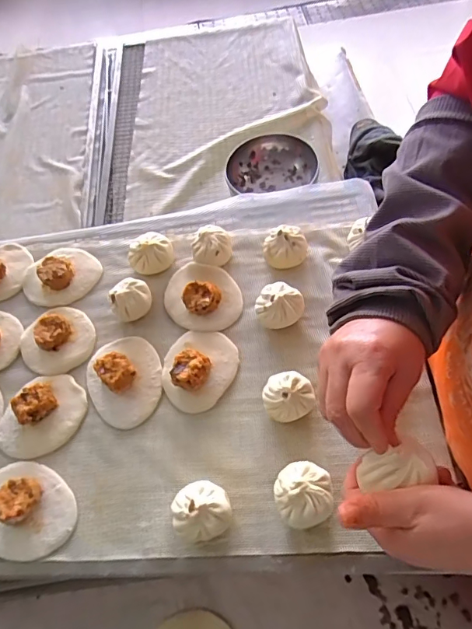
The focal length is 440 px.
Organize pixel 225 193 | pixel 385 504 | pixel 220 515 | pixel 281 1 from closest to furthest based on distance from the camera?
pixel 385 504 < pixel 220 515 < pixel 225 193 < pixel 281 1

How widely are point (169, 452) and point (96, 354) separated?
0.501 feet

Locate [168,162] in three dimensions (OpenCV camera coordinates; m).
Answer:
(-0.123, -0.279, 0.791)

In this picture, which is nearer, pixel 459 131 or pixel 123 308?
pixel 459 131

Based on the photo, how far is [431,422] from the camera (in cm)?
46.2

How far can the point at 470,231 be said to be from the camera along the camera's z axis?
13.99 inches

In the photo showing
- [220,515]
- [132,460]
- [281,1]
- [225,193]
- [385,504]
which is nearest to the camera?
[385,504]

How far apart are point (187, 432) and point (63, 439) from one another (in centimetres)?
13.9

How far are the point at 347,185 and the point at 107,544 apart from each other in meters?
0.54

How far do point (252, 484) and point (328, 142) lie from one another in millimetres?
596

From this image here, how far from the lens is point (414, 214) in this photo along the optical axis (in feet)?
1.18

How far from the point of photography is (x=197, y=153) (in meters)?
0.78

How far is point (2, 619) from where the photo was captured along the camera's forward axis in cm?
54.6

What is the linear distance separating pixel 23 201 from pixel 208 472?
59.3 centimetres

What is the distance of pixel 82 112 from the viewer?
0.88 metres

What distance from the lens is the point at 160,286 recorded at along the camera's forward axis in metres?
0.59

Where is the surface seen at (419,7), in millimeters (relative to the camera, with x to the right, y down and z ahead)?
(950, -1595, 2188)

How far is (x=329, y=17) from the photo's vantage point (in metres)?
2.23

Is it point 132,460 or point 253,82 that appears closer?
point 132,460

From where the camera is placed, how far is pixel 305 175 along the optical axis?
700 mm

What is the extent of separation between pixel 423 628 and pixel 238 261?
0.47 m

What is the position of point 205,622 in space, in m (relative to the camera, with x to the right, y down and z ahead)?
(-0.034, 0.347, 0.529)
